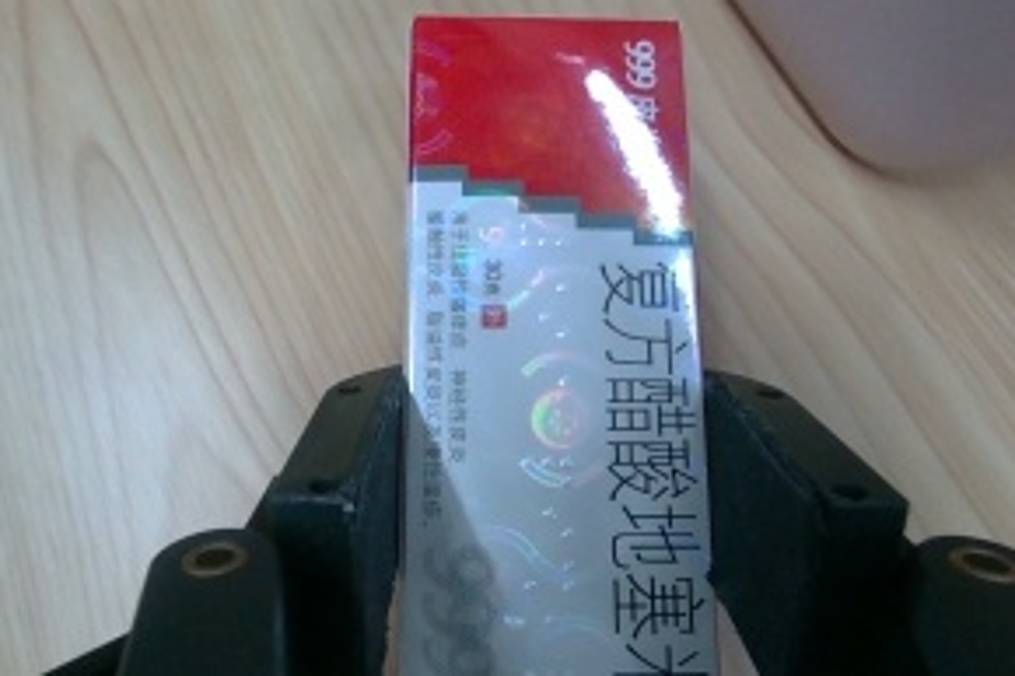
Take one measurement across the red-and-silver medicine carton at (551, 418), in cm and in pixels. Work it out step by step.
True size ≈ 3.6 cm
Edge pixels: (407, 418), (701, 418)
Apparent size = 701 - 407 = 294 px
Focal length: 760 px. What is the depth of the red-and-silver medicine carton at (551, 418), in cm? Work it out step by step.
Distance from the camera = focal length · true size / apparent size = 760 · 3.6 / 294 = 9.3 cm
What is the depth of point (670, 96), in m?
0.101
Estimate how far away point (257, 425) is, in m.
0.129
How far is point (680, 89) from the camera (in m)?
0.101
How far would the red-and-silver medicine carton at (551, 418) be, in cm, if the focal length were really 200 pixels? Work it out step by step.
Distance from the camera = focal length · true size / apparent size = 200 · 3.6 / 294 = 2.4 cm
